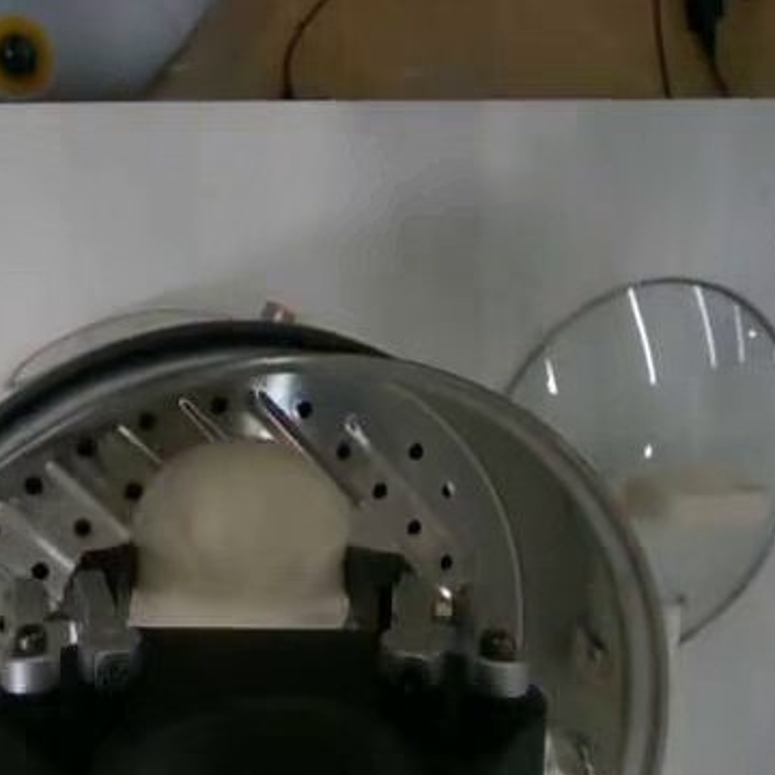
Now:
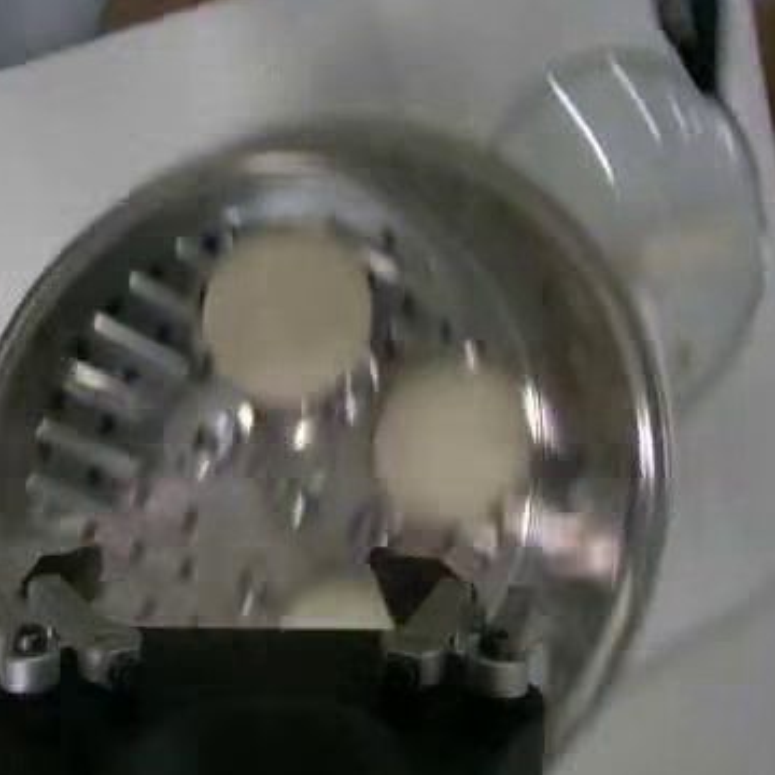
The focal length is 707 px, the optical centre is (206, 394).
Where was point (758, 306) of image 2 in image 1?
[754, 567]
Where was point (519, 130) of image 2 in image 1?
[578, 325]
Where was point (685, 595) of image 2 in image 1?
out of view
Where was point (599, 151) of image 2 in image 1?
[649, 370]
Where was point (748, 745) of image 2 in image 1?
out of view
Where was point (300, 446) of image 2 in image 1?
hidden
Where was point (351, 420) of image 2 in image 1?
hidden
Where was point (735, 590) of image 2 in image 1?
out of view
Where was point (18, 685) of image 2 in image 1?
on the gripper
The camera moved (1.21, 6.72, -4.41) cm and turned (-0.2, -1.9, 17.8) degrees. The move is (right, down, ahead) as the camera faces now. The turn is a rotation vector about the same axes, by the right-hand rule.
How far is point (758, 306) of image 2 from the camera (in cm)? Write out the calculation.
Same point in image 1: (754, 567)
Lens distortion: too large to triangulate
Depth ≈ 59.1 cm
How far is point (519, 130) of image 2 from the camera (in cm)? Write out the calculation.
Same point in image 1: (578, 325)
Lens distortion: small
With the camera's turn undone = (578, 325) rotated by (0.2, 1.9, -17.8) degrees = (568, 205)
Shift in y = 205 − 130 = 75 px
Pixels from centre = 205 − 394 = -189 px
Depth = (focal length × move down − pixels from centre × move ahead) / shift = (707 × 6.72 − (-189) × (-4.41)) / 75 = (4751.04 − 833.49) / 75 = 3917.55 / 75 = 52.2 cm
